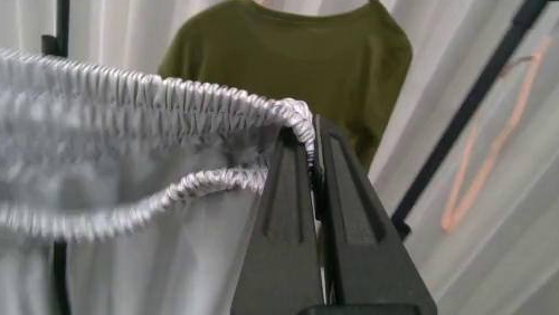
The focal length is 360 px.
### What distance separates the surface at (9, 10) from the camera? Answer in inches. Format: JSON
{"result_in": 57.2}

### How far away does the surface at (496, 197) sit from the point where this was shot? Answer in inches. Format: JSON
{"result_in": 43.0}

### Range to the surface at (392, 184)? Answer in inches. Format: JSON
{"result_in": 46.9}

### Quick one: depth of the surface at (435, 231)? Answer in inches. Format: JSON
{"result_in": 47.7}

